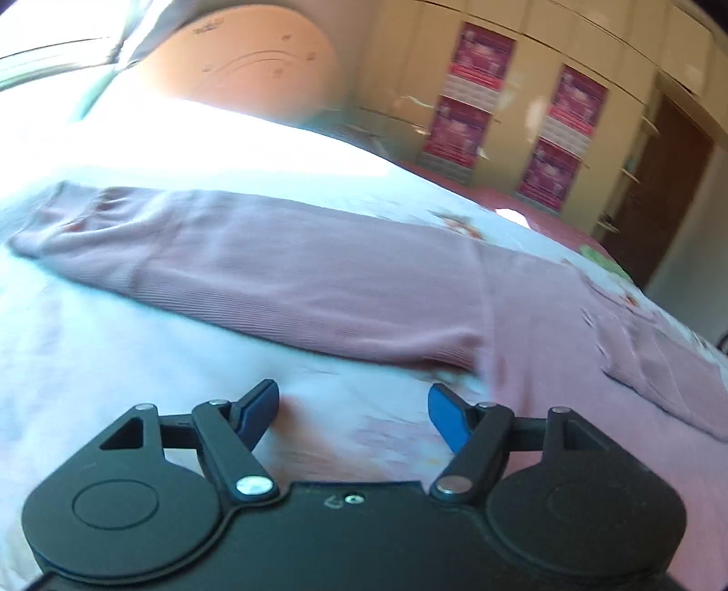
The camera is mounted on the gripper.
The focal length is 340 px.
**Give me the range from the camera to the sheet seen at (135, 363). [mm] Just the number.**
140

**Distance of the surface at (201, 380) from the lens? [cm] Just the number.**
14.6

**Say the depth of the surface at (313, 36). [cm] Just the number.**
116.5

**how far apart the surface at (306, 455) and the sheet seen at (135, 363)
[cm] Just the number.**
9.4

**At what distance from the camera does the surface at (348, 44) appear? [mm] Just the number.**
1599

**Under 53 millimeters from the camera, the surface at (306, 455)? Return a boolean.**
False

